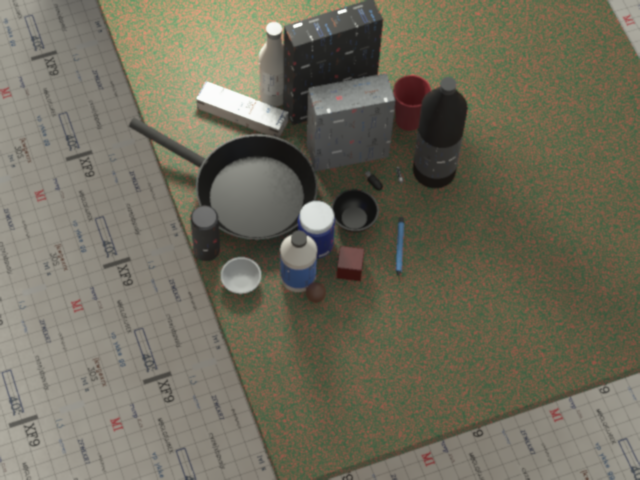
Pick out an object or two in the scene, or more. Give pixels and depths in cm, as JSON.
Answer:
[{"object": "bottle", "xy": [298, 262], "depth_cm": 312.9}, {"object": "can", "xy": [205, 233], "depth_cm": 315.2}]

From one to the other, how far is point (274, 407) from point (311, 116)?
572 mm

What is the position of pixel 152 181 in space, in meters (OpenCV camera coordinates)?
(-0.445, -0.155, 4.423)

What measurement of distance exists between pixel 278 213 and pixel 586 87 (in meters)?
0.710

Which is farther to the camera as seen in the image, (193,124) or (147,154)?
(147,154)

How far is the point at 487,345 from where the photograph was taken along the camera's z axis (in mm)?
3184

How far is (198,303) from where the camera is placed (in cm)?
425.5

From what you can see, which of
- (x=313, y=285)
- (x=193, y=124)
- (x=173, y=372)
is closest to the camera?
(x=313, y=285)

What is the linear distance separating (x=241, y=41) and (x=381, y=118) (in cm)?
42.9

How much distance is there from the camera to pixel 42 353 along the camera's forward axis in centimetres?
417.8

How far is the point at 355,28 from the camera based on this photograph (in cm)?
319.1

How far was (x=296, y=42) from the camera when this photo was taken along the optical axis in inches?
124.79

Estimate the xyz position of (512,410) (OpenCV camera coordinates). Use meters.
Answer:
(0.361, 0.319, 3.121)

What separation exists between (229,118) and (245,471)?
103.1 cm

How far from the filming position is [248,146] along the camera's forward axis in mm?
3354

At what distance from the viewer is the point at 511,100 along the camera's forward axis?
135.91 inches

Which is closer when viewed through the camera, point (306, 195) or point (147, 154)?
point (306, 195)

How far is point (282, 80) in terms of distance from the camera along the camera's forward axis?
3.356m
